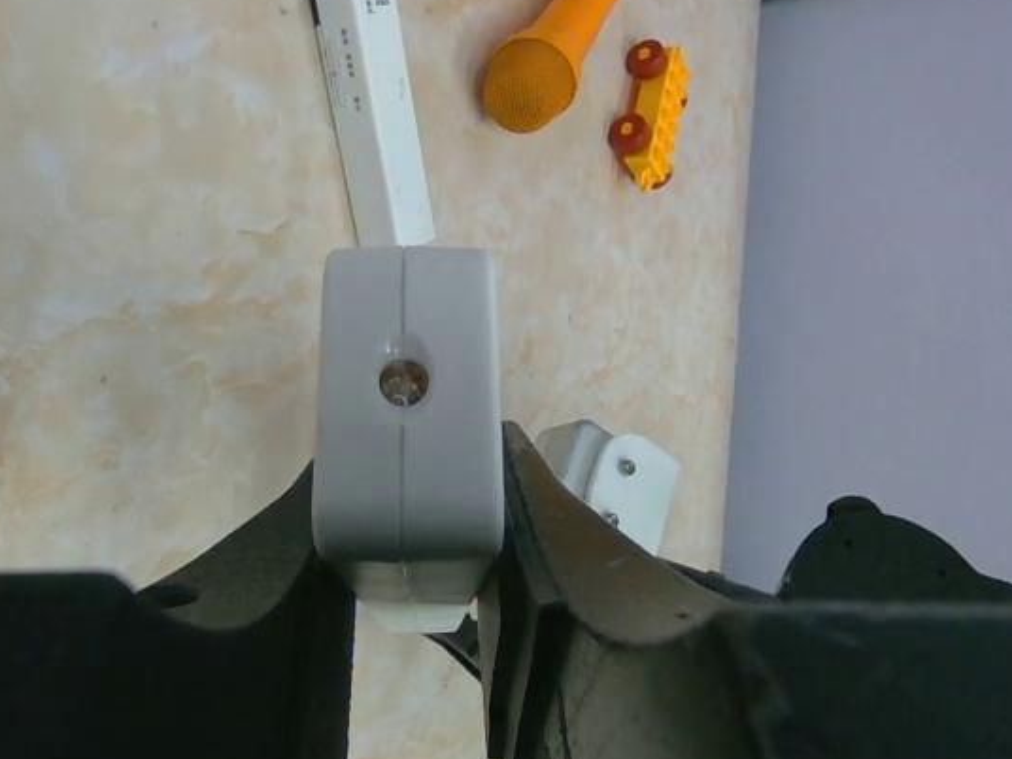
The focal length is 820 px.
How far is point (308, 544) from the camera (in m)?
0.091
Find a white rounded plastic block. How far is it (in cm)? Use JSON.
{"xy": [408, 493], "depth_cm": 9.0}
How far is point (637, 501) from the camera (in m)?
0.274
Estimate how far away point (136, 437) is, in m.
0.285
